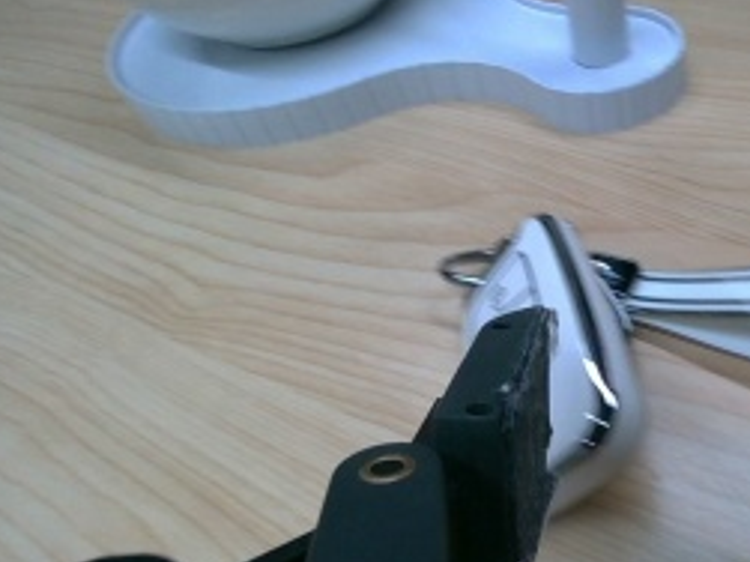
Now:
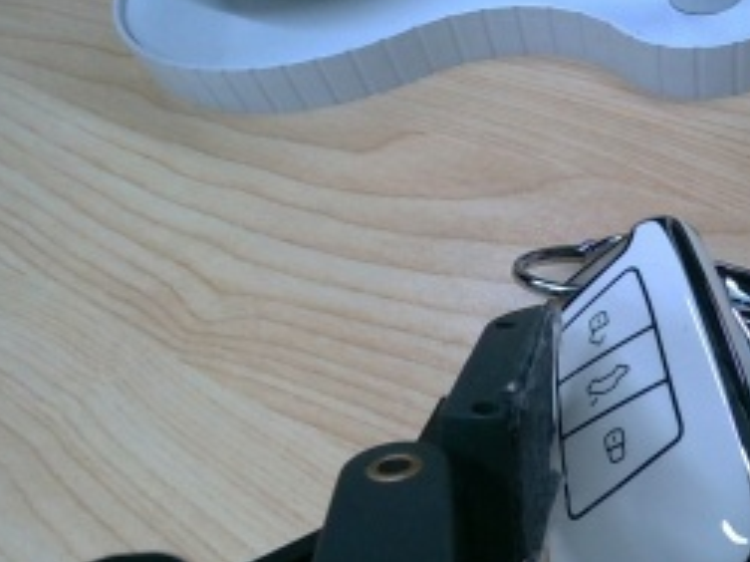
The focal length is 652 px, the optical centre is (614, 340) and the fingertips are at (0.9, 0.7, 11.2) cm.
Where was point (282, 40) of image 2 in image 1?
[254, 88]
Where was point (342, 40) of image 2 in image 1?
[305, 88]
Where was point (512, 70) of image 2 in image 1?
[448, 112]
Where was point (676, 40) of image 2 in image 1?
[576, 87]
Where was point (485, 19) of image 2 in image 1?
[425, 72]
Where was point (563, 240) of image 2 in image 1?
[482, 241]
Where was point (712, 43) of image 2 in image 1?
[604, 90]
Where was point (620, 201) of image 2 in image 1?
[528, 210]
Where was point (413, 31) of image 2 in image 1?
[366, 81]
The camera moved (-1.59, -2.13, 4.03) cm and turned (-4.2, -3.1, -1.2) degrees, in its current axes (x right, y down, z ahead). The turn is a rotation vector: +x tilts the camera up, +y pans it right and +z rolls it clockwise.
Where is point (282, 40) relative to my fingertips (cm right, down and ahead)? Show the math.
Match in image 1: (254, 88)
Lens distortion: small, but the shift is too small to rely on once the turn is undone
Estimated depth: about 19.7 cm
Right of the camera: about -10.1 cm
Down from the camera: about -9.2 cm
From the fingertips = (right, down, depth) - fingertips = (-10.1, -9.2, 19.7) - (0.9, 0.7, 11.2) = (-11.0, -9.9, 8.5) cm
Between the fingers? no
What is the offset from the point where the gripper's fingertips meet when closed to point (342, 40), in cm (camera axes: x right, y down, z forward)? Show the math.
Match in image 1: (305, 88)
Lens distortion: small
With the camera's turn undone = (305, 88) rotated by (4.2, 3.1, 1.2) degrees = (344, 32)
Shift in y = 32 - 40 = -8 px, too small to triangulate
Estimated depth: about 19.2 cm
Right of the camera = (x - centre x) * depth / focal length = (342 - 614) * 19.2 / 652 = -8.0 cm
Down from the camera = (y - centre y) * depth / focal length = (40 - 340) * 19.2 / 652 = -8.8 cm
From the fingertips = (right, down, depth) - fingertips = (-8.0, -8.8, 19.2) - (0.9, 0.7, 11.2) = (-8.9, -9.5, 8.0) cm
Between the fingers? no
